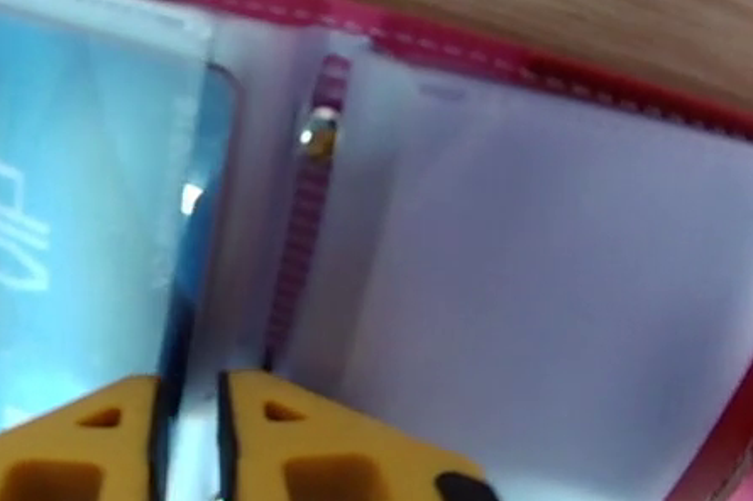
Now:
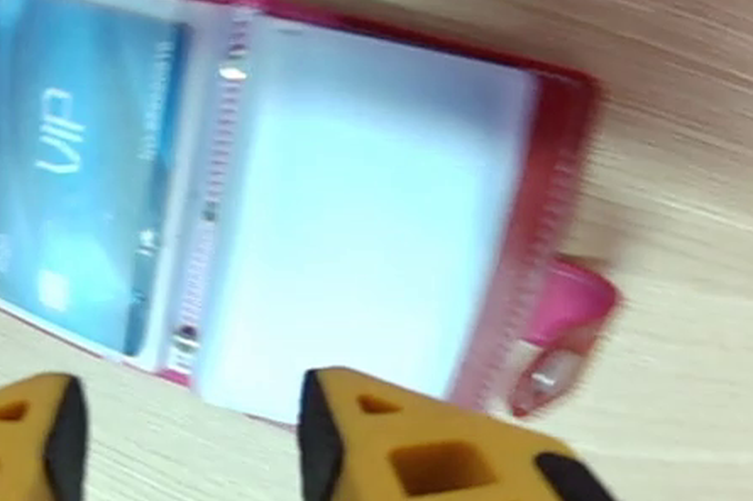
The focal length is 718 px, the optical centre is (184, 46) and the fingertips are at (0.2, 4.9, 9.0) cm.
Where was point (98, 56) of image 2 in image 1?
[67, 112]
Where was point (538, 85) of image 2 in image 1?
out of view
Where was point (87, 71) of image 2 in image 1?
[47, 136]
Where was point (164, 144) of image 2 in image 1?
[189, 269]
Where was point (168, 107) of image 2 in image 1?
[191, 210]
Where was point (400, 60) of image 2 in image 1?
[629, 144]
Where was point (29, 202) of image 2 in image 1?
out of view
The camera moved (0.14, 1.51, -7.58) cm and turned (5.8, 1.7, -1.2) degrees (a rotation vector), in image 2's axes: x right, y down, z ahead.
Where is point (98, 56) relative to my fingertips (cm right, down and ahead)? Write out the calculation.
Match in image 1: (67, 112)
Lens distortion: small
With the camera's turn undone = (67, 112) rotated by (-5.8, -1.7, 1.2) degrees = (41, 184)
Parallax in y = 184 - 56 = 128 px
Pixels from centre = 184 - 46 = 138 px
Depth = (focal length * move down - pixels from centre * move ahead) / parallax = (718 * 1.51 - 138 * (-7.58)) / 128 = (1084.18 - (-1046.04)) / 128 = 2130.22 / 128 = 16.6 cm
Right of the camera = (x - centre x) * depth / focal length = (98 - 184) * 16.6 / 718 = -2.0 cm
Down from the camera = (y - centre y) * depth / focal length = (56 - 46) * 16.6 / 718 = 0.2 cm
Offset = (right, down, depth) - fingertips = (-2.0, 0.2, 16.6) - (0.2, 4.9, 9.0) = (-2.2, -4.7, 7.6) cm
If I closed now, would that point be between the fingertips? no
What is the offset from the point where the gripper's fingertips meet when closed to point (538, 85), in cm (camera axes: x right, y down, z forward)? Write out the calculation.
Match in image 1: out of view, so can't triangulate
Estimated depth: about 12.8 cm
Right of the camera: about 7.0 cm
Down from the camera: about 0.8 cm
Offset = (right, down, depth) - fingertips = (7.0, 0.8, 12.8) - (0.2, 4.9, 9.0) = (6.8, -4.1, 3.8) cm
If I closed now, would that point be between the fingertips? no
